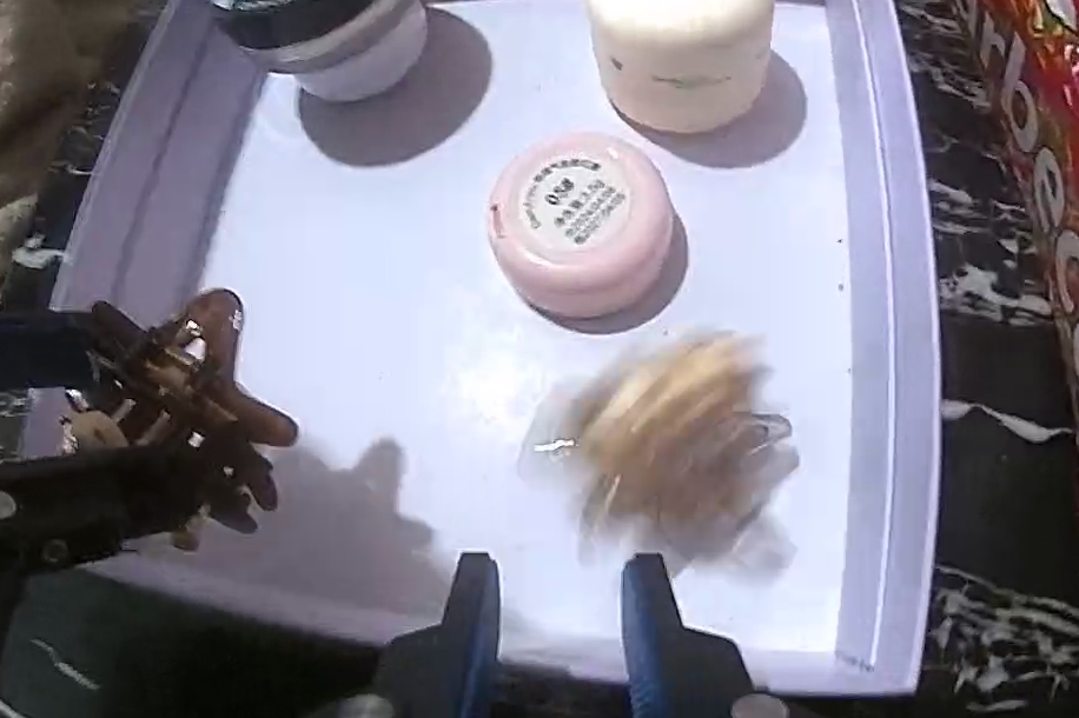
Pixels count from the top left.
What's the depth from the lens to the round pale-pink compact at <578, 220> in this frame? Around 18.4 cm.
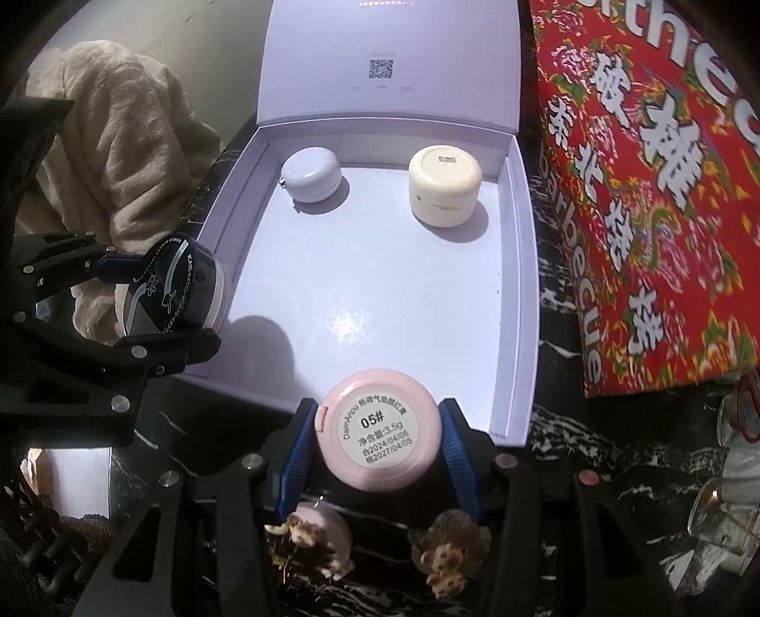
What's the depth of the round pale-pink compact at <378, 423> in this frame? Around 10.3 cm.
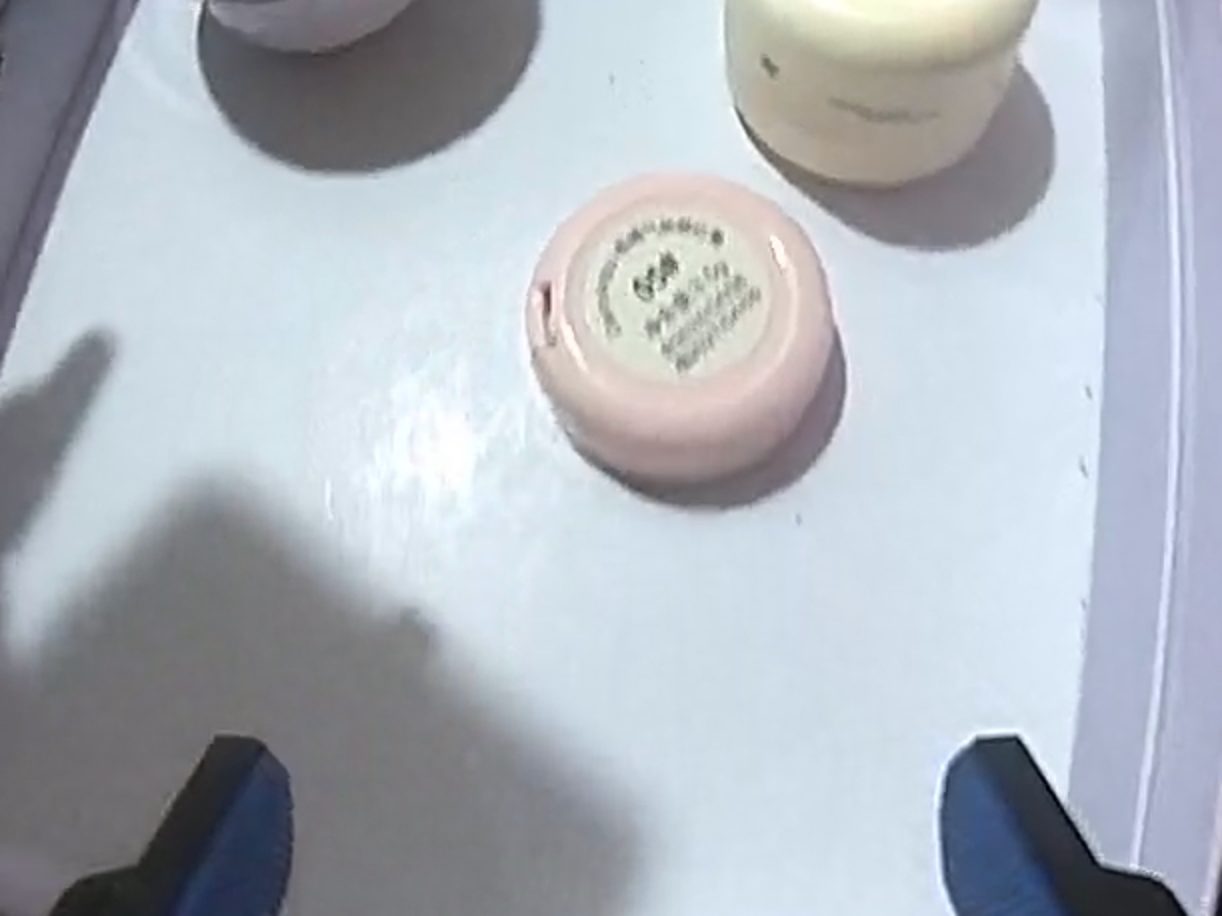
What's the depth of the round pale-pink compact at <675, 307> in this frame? Around 19.4 cm.
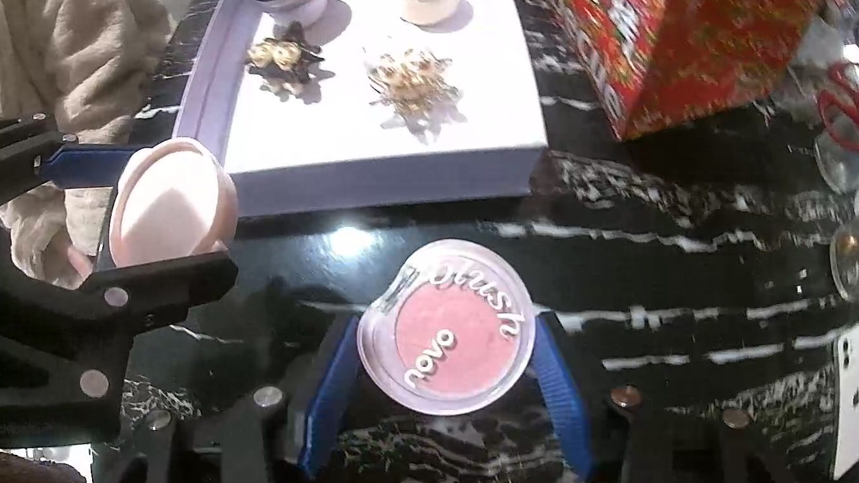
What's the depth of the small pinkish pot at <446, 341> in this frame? Around 11.5 cm.
